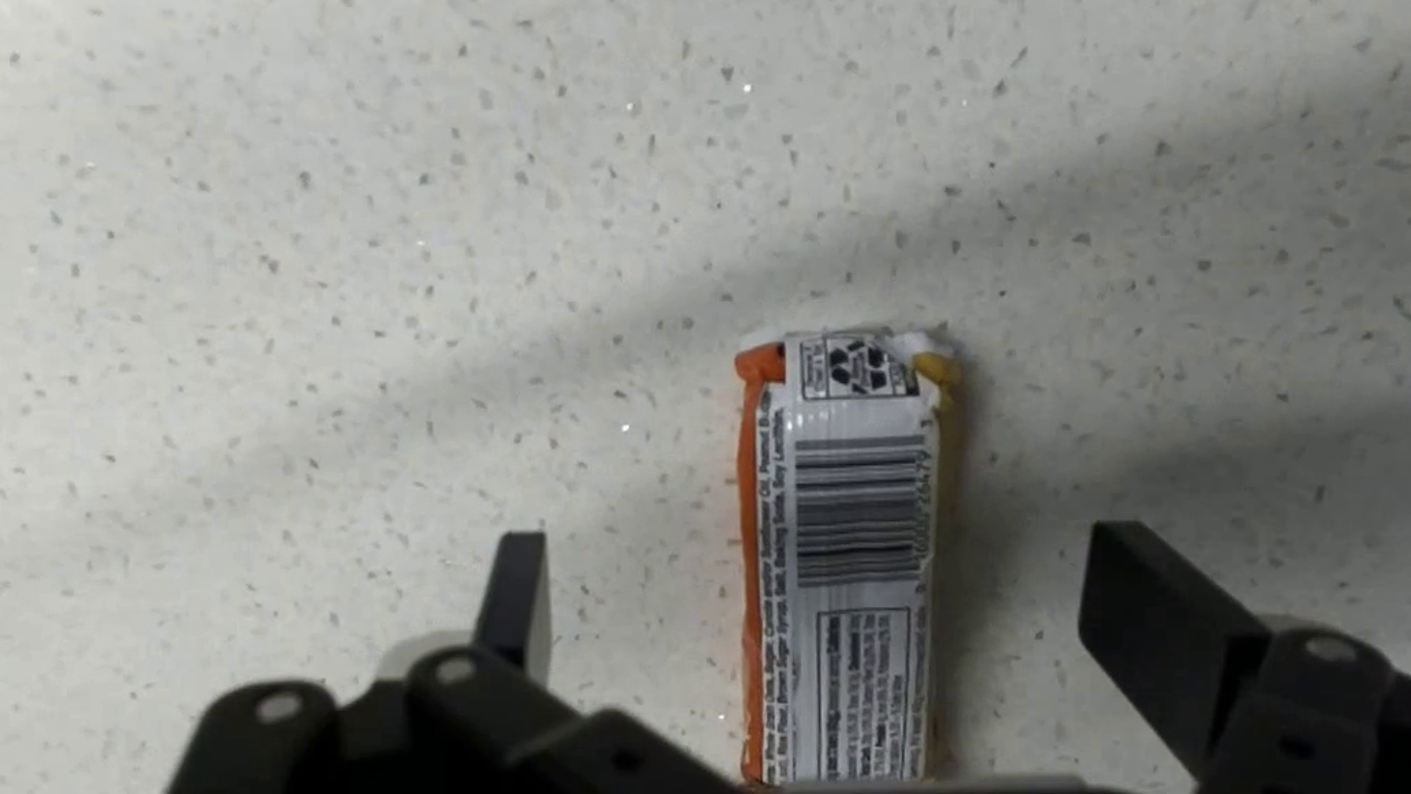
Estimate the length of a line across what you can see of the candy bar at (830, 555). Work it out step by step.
Physical size ≈ 3.8 cm
Edge pixels: (745, 555), (935, 555)
Apparent size = 935 - 745 = 190 px
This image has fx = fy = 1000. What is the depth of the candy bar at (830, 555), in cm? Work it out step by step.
Distance from the camera = focal length * physical size / apparent size = 1000 * 3.8 / 190 = 20.0 cm
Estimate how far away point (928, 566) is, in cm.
20.0
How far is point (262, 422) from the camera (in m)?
0.228
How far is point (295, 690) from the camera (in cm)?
11.0
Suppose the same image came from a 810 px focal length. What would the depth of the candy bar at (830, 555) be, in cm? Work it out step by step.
Distance from the camera = focal length * physical size / apparent size = 810 * 3.8 / 190 = 16.2 cm
